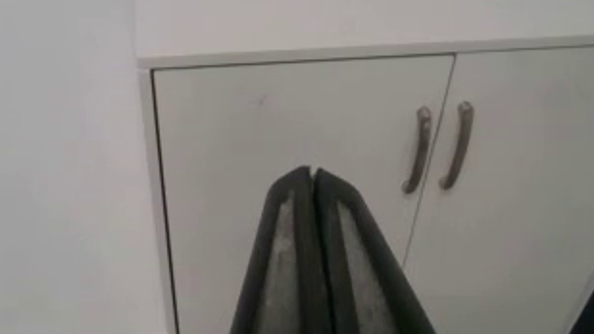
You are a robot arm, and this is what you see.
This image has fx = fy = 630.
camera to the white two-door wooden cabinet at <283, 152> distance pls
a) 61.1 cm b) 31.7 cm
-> a)
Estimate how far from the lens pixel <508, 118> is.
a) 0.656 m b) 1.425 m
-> a)
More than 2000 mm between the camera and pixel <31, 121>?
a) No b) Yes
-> a)
